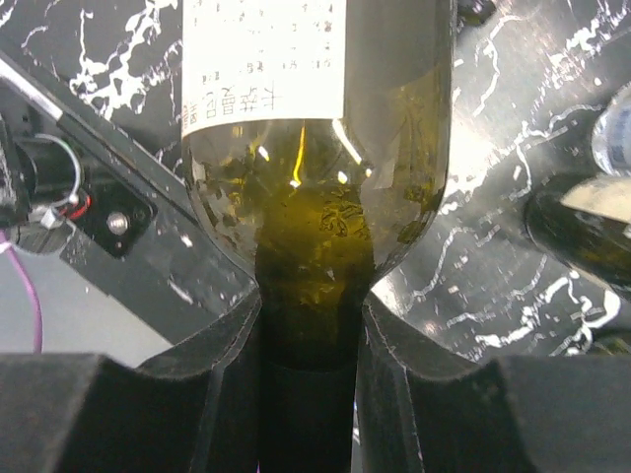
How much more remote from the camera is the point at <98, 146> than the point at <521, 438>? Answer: approximately 13.0 inches
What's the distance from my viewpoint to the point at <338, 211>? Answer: approximately 3.5 inches
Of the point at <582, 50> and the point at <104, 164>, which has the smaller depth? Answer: the point at <582, 50>
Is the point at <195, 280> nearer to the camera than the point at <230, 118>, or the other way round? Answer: the point at <230, 118>
